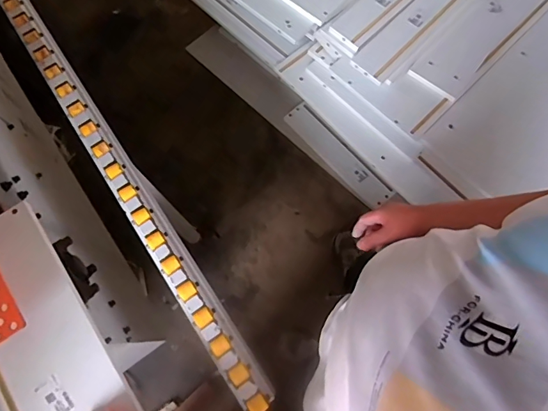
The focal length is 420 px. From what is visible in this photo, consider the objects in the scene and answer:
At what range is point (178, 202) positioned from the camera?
1.538m

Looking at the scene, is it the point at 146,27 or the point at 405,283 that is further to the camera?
the point at 146,27

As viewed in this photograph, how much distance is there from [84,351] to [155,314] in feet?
2.792

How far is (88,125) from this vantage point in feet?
2.439

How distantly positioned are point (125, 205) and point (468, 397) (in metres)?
0.609

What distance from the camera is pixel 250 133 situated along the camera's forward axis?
198.6 cm

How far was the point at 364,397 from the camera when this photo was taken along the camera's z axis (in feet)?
1.073

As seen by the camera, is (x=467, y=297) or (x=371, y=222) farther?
(x=371, y=222)

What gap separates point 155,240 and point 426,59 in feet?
2.723

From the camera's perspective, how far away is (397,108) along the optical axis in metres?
1.041

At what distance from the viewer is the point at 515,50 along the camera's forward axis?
3.591ft

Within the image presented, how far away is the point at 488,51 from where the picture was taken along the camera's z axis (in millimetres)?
1089

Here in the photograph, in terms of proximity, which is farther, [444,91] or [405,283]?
[444,91]

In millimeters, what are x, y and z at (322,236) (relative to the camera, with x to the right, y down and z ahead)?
(184, 113, 1589)

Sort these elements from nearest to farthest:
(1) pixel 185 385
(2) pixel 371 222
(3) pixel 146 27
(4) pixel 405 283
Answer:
(4) pixel 405 283
(2) pixel 371 222
(1) pixel 185 385
(3) pixel 146 27

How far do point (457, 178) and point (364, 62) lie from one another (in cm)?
36.6

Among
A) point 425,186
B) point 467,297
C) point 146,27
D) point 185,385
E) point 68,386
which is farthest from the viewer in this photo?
point 146,27

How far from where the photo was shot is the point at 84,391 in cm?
60.6

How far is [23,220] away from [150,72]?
1379 millimetres

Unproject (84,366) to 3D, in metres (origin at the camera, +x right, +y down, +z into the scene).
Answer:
(-0.275, 0.232, 0.612)

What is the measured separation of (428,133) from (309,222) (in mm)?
672

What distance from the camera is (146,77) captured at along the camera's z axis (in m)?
1.866

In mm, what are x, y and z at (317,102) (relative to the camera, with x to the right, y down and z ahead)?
(120, -287, 1139)
